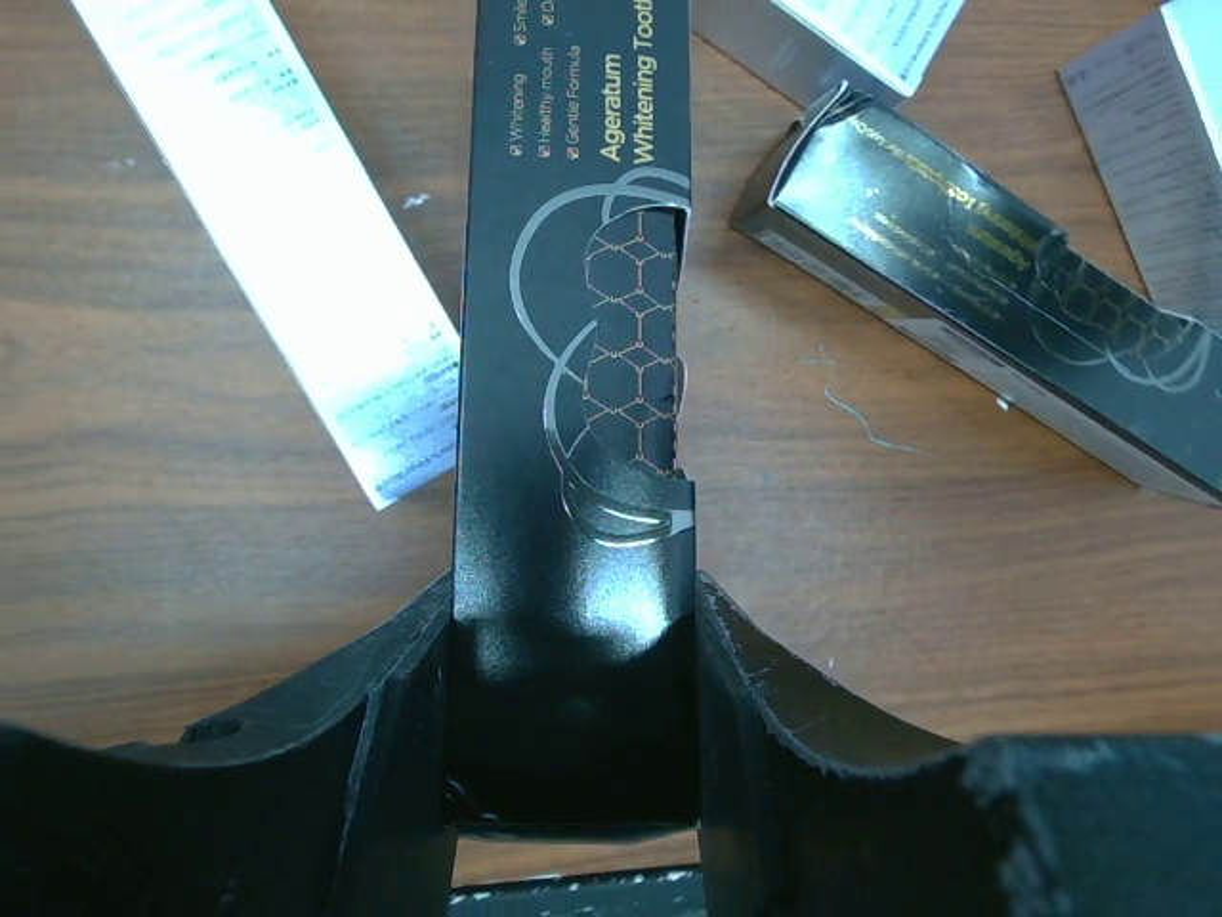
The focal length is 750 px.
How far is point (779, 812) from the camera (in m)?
0.063
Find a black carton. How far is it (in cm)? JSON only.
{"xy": [575, 524], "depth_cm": 12.0}
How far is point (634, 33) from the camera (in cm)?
13.6
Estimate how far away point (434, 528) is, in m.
0.241
